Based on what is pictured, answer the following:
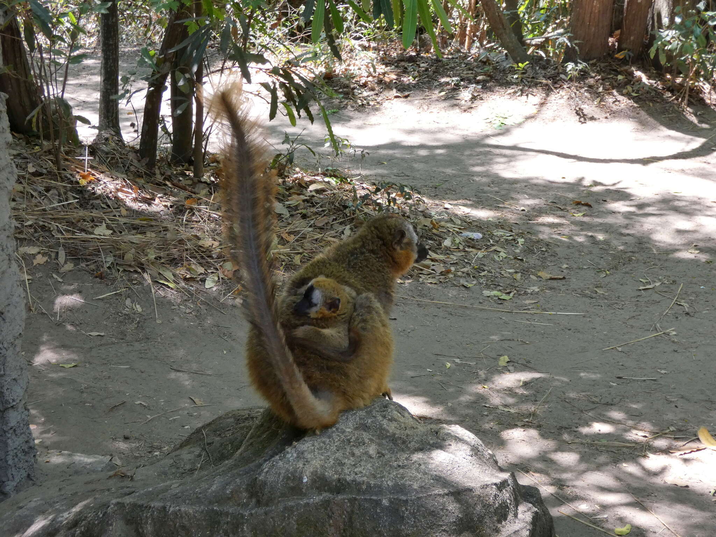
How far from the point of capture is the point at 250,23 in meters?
6.71

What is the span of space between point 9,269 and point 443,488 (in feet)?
7.59

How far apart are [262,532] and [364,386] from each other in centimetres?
126

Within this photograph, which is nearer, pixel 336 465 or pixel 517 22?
pixel 336 465

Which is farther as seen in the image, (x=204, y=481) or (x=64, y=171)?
(x=64, y=171)

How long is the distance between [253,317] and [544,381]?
3.48m

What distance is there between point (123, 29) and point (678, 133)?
43.3 feet

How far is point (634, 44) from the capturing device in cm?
1184

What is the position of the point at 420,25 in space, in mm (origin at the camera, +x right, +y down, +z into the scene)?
(1241, -4864, 12984)

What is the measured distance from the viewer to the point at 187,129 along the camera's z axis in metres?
7.78

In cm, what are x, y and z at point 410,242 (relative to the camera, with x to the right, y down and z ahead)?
(38, -19, 471)

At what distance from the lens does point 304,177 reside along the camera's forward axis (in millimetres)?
8539

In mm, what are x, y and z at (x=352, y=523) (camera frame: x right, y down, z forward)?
(-22, 954, 2428)

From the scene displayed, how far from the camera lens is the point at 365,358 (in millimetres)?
3631

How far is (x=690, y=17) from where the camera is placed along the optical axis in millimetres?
10789

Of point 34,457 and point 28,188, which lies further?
point 28,188

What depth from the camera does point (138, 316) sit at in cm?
579

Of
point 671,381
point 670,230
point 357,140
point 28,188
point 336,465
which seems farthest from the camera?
point 357,140

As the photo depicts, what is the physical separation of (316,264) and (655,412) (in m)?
2.80

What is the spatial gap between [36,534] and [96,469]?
1113mm

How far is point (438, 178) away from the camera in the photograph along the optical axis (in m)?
9.56

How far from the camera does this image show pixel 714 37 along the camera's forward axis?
1027 cm

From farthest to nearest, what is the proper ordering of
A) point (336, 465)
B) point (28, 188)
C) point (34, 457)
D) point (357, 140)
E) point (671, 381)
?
point (357, 140) > point (28, 188) > point (671, 381) > point (34, 457) > point (336, 465)
